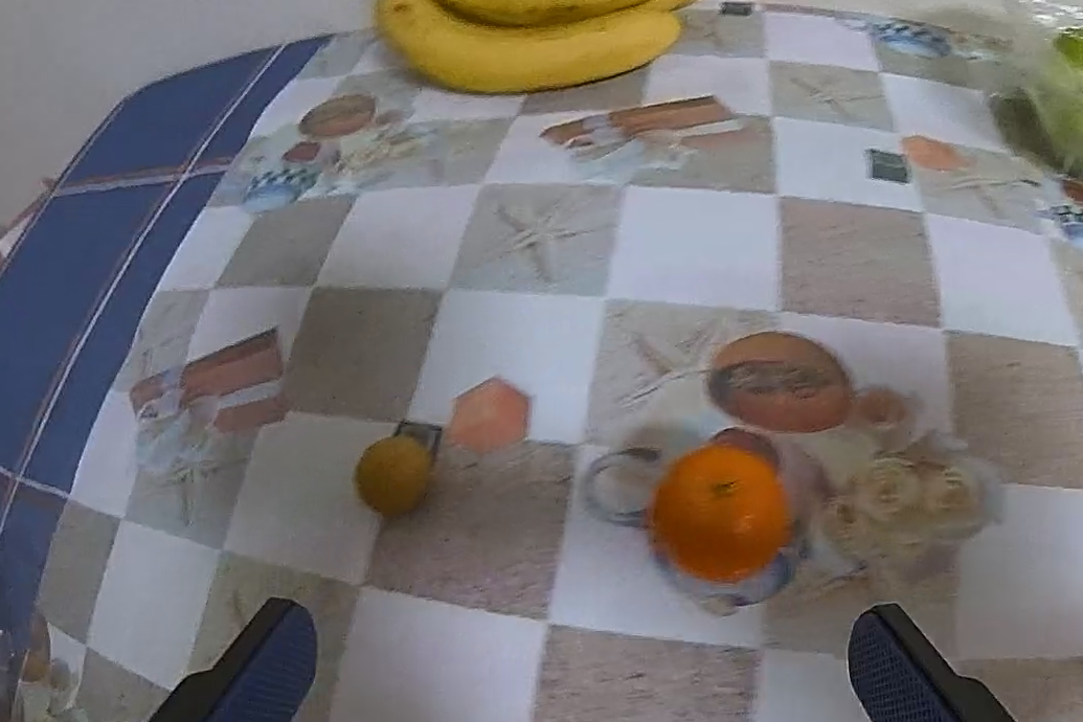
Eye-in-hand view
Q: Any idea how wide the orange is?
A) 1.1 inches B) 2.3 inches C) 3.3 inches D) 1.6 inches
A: D
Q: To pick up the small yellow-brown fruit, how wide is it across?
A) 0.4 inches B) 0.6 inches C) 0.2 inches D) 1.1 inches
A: D
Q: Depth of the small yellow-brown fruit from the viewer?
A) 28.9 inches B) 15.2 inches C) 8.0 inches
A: C
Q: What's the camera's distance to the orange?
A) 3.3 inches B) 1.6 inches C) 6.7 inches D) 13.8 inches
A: C
